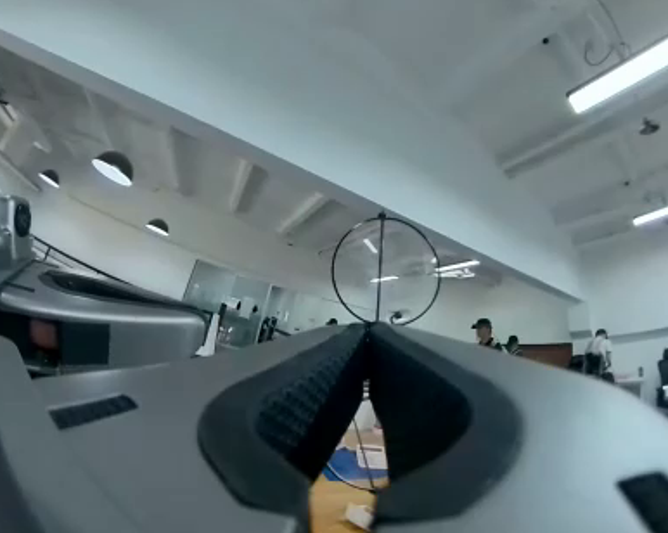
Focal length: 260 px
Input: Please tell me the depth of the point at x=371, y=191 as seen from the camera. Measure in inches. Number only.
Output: 64.1
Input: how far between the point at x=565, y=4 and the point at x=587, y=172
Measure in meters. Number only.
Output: 2.003
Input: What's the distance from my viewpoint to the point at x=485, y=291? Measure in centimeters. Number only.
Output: 453.3
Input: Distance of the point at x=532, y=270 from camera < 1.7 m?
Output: Nope
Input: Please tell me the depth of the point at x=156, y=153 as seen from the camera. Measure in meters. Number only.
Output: 3.938
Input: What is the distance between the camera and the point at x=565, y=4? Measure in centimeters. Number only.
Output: 82.0
